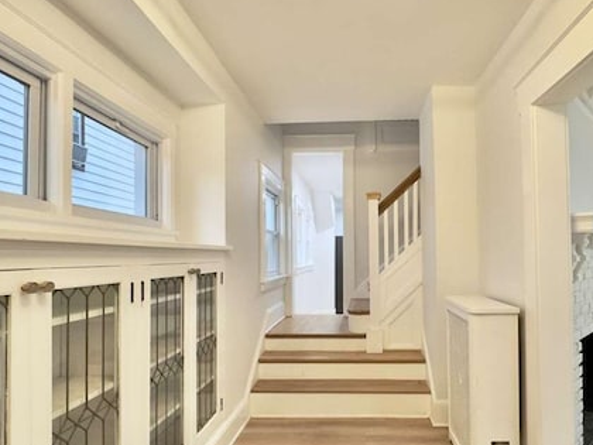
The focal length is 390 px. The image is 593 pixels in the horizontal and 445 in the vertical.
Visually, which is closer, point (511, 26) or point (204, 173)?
point (511, 26)

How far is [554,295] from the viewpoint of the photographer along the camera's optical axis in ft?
5.52

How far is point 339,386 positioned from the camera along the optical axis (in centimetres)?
285

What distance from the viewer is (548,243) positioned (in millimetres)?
1713

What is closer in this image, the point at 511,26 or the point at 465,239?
the point at 511,26

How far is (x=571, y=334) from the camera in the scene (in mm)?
1662

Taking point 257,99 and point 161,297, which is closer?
point 161,297

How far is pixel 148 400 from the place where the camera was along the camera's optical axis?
1656mm

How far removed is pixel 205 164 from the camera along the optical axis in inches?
103

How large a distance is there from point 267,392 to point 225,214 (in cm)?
139

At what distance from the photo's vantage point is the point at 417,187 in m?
3.31

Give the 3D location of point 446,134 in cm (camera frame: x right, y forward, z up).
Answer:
(109, 269, 62)

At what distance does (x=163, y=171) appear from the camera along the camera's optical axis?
2.52m

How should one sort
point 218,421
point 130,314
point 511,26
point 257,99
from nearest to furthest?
point 130,314 < point 511,26 < point 218,421 < point 257,99

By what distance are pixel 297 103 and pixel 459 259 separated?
170 centimetres

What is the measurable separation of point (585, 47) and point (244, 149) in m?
2.26

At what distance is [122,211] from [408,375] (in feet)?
7.59

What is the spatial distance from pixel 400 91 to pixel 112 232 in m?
2.04

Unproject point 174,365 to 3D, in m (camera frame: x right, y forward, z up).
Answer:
(-0.57, 1.92, -0.70)

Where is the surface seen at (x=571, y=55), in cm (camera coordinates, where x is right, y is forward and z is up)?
(112, 148, 68)

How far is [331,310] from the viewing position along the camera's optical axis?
6.60 metres

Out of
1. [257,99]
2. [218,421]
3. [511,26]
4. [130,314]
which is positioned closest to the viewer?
[130,314]

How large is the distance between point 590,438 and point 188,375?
2.64m
